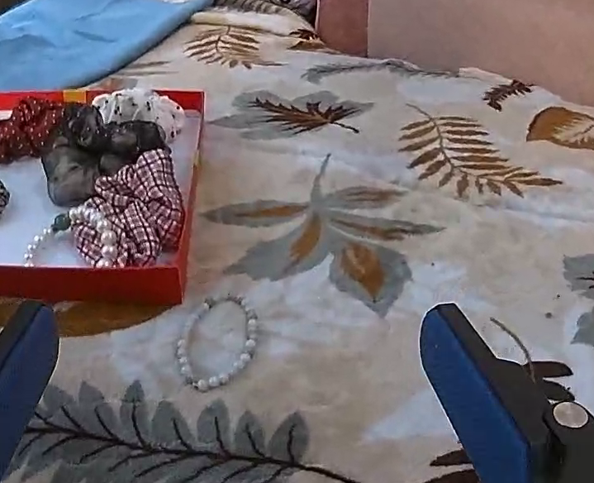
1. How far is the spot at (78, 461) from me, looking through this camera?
about 8.4 in
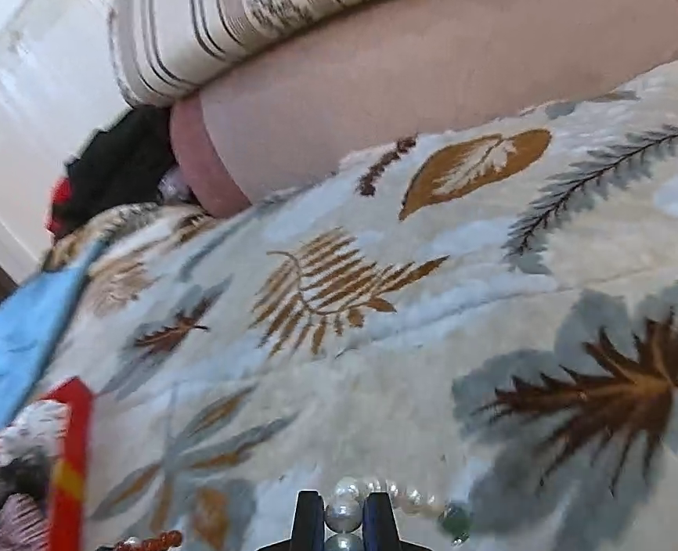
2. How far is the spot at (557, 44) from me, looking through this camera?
about 18.4 in
